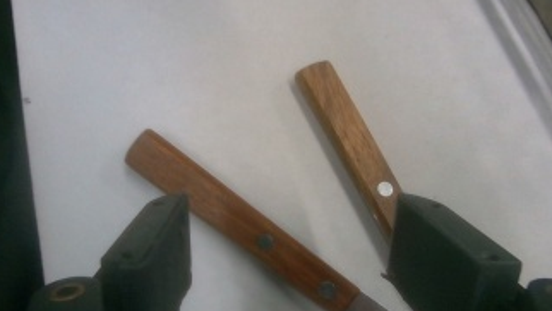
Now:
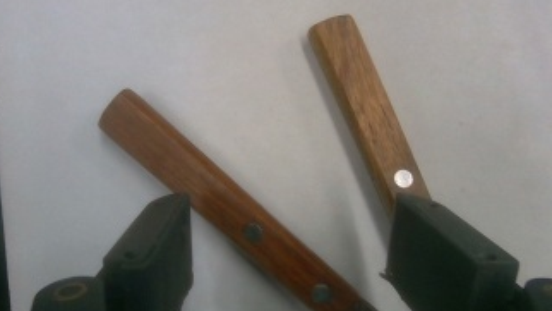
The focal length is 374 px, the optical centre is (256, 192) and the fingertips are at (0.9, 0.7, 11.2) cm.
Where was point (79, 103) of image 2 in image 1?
[106, 144]
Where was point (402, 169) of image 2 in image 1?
[383, 181]
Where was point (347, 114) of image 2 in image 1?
[333, 140]
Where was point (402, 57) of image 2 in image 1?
[373, 92]
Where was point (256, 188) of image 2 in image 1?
[261, 206]
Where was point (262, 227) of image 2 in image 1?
[272, 237]
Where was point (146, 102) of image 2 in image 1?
[165, 139]
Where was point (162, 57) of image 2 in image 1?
[174, 102]
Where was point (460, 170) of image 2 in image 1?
[430, 181]
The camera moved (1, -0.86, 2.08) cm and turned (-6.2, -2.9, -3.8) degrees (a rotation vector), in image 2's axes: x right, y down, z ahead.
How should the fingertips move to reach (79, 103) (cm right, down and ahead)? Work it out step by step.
In image 1: (106, 144)
Lens distortion: small
Without the rotation = (106, 144) rotated by (6.2, 2.9, 3.8) degrees = (129, 94)
Parallax in x = 129 - 79 = 50 px
Pixels from centre = 129 - 256 = -127 px
Depth = (focal length * move right - pixels from centre * move ahead) / parallax = (374 * 1 - (-127) * 2.08) / 50 = (374 - (-264.16)) / 50 = 638.16 / 50 = 12.8 cm
Right of the camera = (x - centre x) * depth / focal length = (79 - 256) * 12.8 / 374 = -6.1 cm
Down from the camera = (y - centre y) * depth / focal length = (103 - 192) * 12.8 / 374 = -3.0 cm
From the fingertips = (right, down, depth) - fingertips = (-6.1, -3.0, 12.8) - (0.9, 0.7, 11.2) = (-7.0, -3.7, 1.6) cm
Between the fingers? no
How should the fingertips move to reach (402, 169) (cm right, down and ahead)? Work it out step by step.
In image 1: (383, 181)
Lens distortion: small
Without the rotation = (383, 181) rotated by (6.2, 2.9, 3.8) degrees = (407, 149)
Parallax in y = 149 - 169 = -20 px
Pixels from centre = 149 - 192 = -43 px
Depth = (focal length * move down - pixels from centre * move ahead) / parallax = (374 * (-0.86) - (-43) * 2.08) / (-20) = (-321.64 - (-89.44)) / (-20) = -232.2 / (-20) = 11.6 cm
Right of the camera = (x - centre x) * depth / focal length = (402 - 256) * 11.6 / 374 = 4.5 cm
Down from the camera = (y - centre y) * depth / focal length = (169 - 192) * 11.6 / 374 = -0.7 cm
From the fingertips = (right, down, depth) - fingertips = (4.5, -0.7, 11.6) - (0.9, 0.7, 11.2) = (3.6, -1.4, 0.4) cm
Between the fingers? maybe
